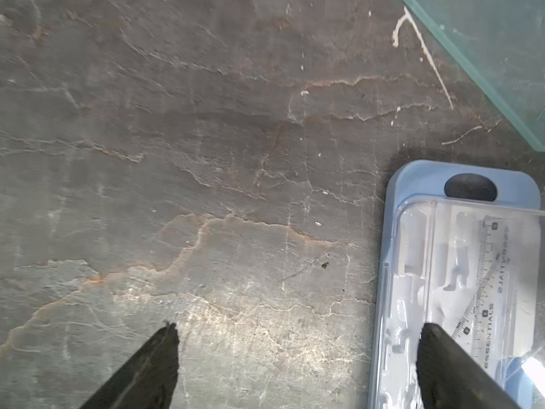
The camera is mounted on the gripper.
<question>Forward gap along the tool axis between gripper tips and the lid at pixel 524,280?</question>
<answer>Roughly 8.6 centimetres ahead of the tips.</answer>
<question>how far left-right is the lid at pixel 524,280 relative to the hand</question>
<answer>Should be 14.3 centimetres right.</answer>
